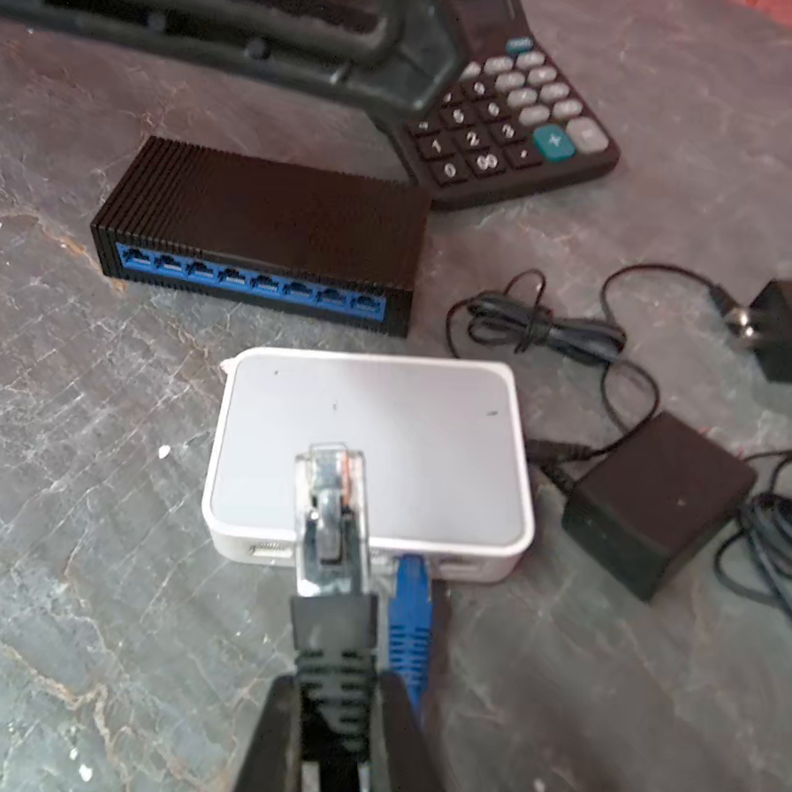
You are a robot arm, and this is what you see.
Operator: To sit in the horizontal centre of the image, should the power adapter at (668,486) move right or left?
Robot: Left.
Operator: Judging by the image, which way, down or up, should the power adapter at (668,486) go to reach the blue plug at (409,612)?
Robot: Down.
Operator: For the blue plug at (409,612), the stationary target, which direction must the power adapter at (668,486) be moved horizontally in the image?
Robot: Left.
